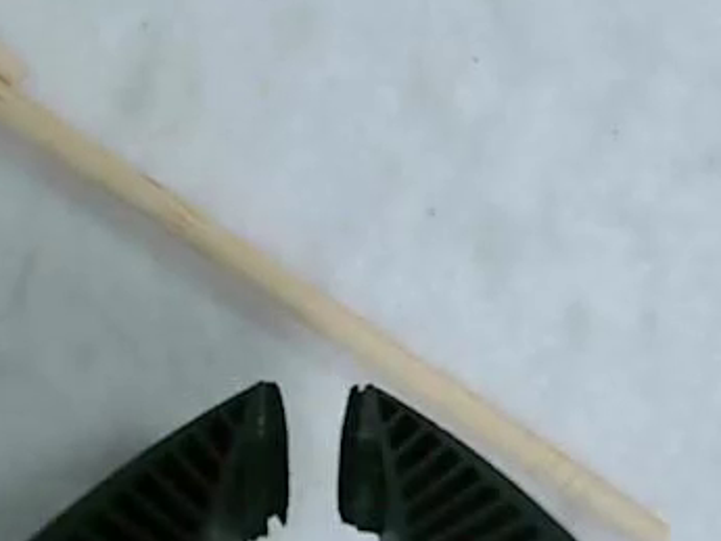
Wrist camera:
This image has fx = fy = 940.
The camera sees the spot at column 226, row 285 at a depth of 16.1 centimetres.
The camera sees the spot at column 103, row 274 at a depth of 15.6 centimetres.
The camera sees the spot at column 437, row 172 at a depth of 17.2 centimetres.
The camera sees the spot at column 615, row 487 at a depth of 17.9 centimetres.
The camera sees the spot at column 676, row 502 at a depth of 18.2 centimetres.
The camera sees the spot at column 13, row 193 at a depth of 15.4 centimetres.
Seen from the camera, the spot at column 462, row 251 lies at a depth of 17.2 centimetres.
